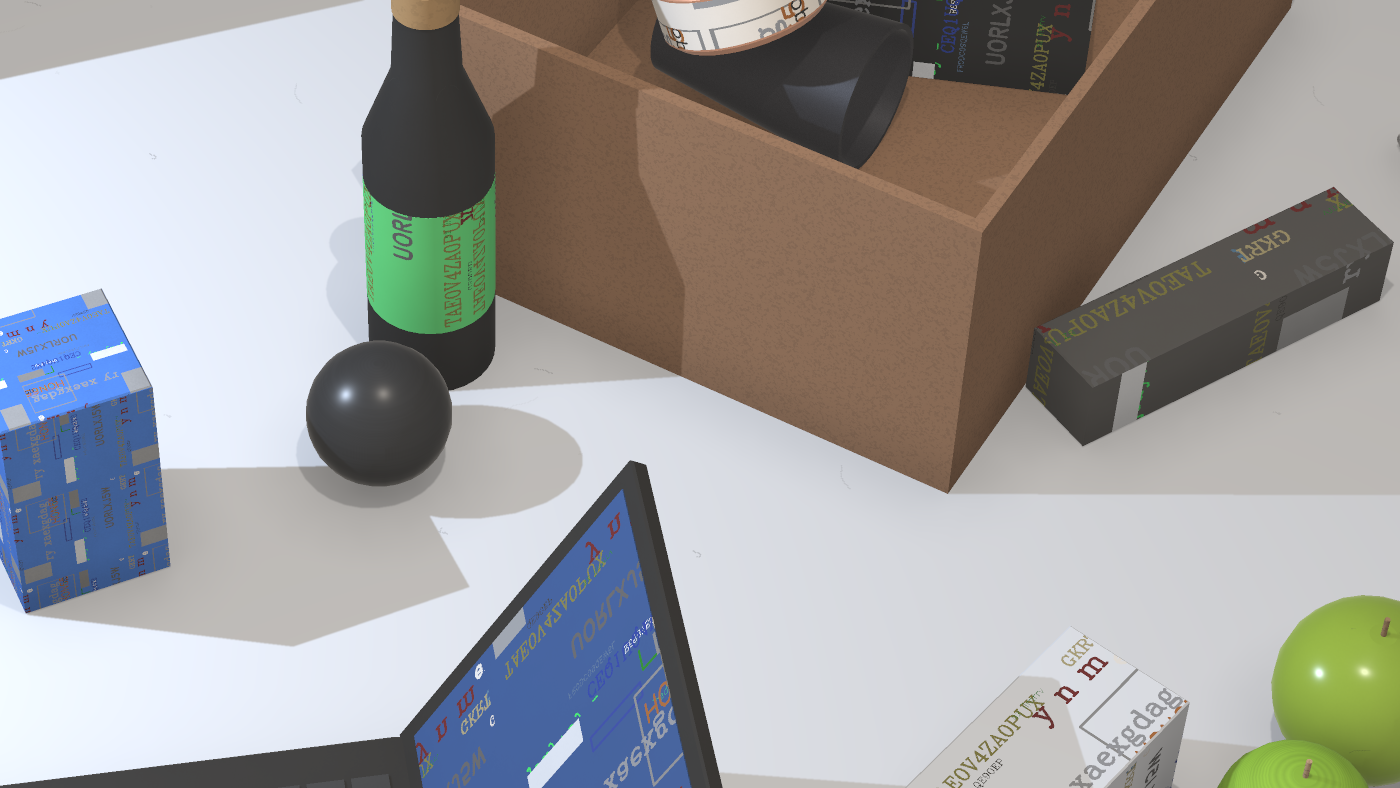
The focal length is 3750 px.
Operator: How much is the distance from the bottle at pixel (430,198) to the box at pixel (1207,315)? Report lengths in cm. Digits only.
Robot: 37
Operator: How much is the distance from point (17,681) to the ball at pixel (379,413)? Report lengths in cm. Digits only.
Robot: 20
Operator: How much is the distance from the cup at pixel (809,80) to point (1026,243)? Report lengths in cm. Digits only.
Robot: 19
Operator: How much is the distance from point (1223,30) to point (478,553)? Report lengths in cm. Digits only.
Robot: 47
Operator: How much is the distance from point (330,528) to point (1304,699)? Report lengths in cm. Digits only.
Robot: 45
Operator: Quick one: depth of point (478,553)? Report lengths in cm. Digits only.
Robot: 170
